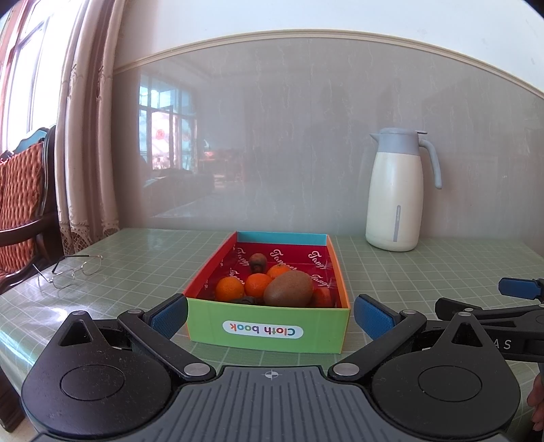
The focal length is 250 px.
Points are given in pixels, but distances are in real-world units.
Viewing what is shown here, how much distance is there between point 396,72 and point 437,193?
0.338 m

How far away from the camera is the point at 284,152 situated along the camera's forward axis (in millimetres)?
613

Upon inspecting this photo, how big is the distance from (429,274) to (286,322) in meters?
0.319

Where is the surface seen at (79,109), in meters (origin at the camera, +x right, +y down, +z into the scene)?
(-0.566, -0.368, 0.515)

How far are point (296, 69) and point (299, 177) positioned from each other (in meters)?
0.286

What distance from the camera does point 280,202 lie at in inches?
25.56

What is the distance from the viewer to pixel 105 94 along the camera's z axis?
1.825 ft

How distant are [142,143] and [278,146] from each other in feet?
1.362

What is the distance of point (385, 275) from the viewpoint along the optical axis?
0.402 meters

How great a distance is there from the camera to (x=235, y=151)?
63.1 centimetres

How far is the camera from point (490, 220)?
55.2 cm

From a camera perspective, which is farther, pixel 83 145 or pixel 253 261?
pixel 83 145

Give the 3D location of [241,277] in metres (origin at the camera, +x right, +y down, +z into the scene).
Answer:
(-0.048, 0.068, 0.399)

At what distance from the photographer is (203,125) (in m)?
0.623

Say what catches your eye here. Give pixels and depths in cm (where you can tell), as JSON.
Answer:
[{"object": "chair", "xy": [24, 203]}, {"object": "box", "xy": [268, 326], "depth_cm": 22.7}, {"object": "brown kiwi", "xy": [288, 288], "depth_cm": 28.0}, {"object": "small dark fruit", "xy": [258, 262], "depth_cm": 40.5}, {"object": "green table", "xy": [390, 268], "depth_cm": 42.8}, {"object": "glossy grey wall panel", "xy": [289, 135], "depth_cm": 59.9}]

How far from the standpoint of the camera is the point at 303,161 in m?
0.612

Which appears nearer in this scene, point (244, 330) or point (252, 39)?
point (244, 330)

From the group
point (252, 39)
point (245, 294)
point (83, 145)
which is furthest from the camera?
point (83, 145)
